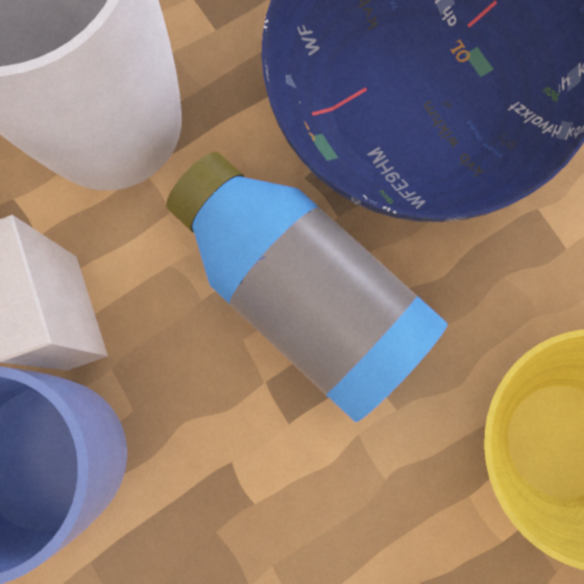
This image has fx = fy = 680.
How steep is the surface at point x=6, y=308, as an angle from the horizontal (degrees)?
0
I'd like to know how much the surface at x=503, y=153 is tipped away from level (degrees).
40
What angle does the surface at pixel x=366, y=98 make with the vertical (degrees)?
90
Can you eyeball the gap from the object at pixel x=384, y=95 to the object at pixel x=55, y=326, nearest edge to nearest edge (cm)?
9.5
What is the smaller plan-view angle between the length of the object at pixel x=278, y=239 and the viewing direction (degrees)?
48
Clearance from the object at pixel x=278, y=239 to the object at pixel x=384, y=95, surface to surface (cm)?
0.8
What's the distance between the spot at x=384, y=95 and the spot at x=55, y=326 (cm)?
16.7
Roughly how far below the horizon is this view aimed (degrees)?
81
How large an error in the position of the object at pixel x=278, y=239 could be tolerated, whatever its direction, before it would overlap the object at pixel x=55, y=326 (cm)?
4.4
